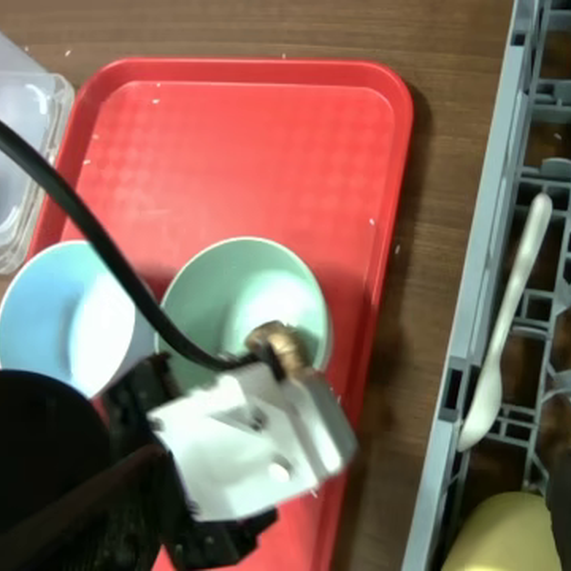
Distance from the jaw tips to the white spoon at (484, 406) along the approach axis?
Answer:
5.8 inches or so.
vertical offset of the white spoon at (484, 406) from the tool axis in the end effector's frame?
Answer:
It's 3.9 inches down in the gripper's frame.
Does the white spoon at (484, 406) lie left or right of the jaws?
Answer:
I'd say right.
